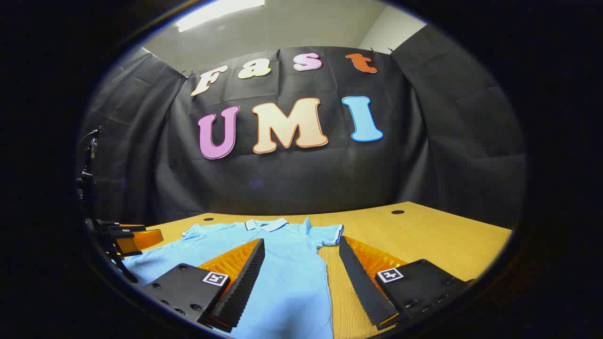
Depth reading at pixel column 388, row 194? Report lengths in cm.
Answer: 66.9
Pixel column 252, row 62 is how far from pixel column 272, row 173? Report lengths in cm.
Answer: 90.8
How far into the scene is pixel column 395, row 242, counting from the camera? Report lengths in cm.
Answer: 27.5
